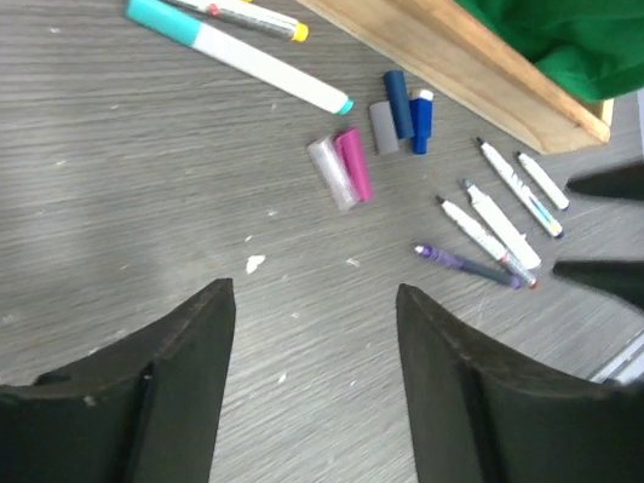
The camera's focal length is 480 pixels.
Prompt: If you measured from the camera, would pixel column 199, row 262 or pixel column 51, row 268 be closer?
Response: Pixel column 51, row 268

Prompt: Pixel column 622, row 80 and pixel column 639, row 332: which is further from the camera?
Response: Pixel column 639, row 332

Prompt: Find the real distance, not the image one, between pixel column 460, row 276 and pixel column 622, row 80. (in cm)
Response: 17.4 cm

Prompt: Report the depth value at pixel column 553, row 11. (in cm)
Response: 30.5 cm

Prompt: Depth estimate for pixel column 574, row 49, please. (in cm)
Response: 32.7 cm

